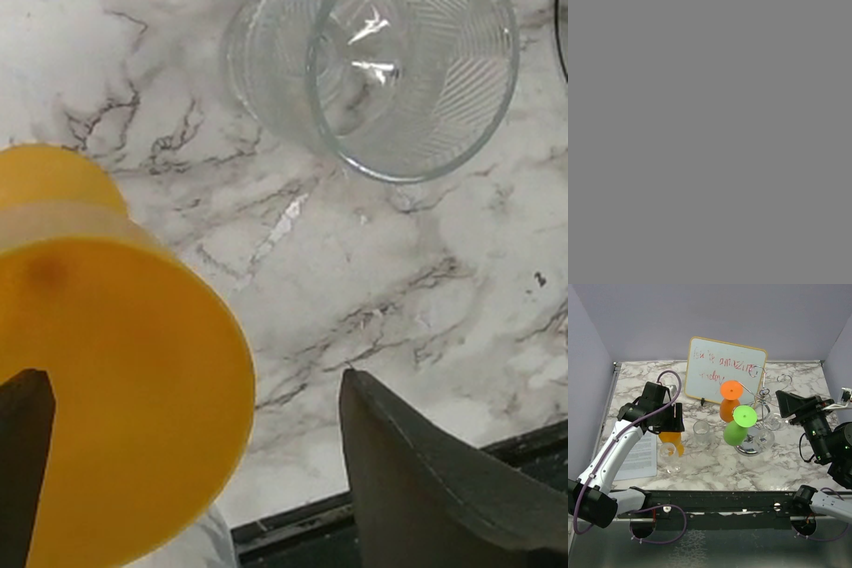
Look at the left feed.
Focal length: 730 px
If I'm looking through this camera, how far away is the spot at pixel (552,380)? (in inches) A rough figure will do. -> 17
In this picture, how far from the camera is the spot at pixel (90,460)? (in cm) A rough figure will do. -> 18
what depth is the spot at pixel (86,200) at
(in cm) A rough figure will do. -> 28
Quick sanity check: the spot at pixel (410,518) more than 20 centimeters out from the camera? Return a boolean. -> false
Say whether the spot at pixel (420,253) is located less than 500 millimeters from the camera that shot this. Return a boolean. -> true
